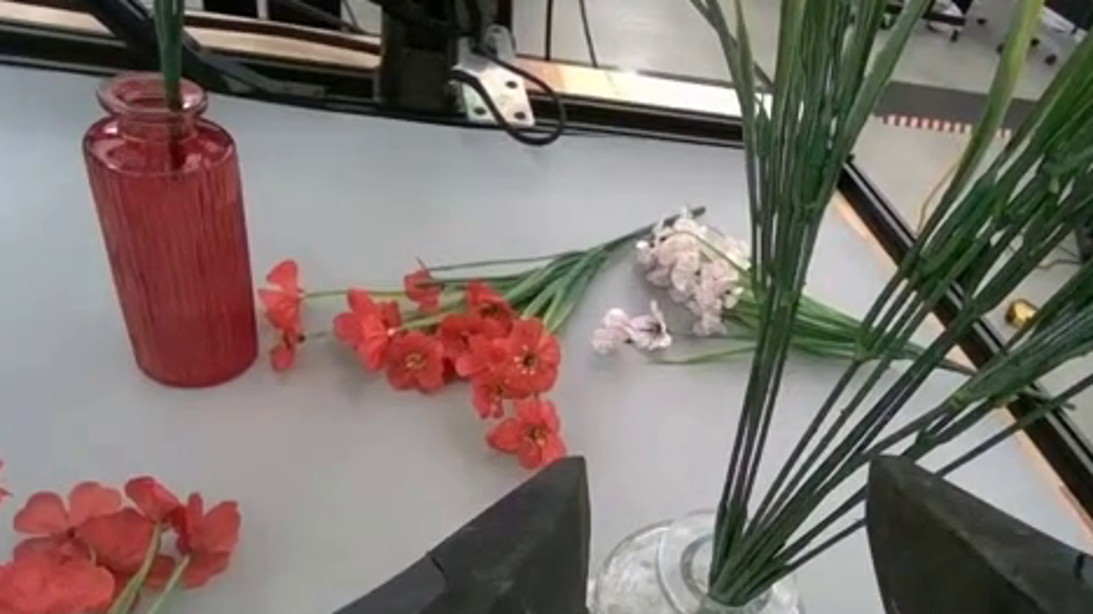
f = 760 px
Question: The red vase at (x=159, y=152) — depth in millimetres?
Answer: It's 285 mm away.

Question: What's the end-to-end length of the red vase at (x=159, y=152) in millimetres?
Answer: around 134 mm

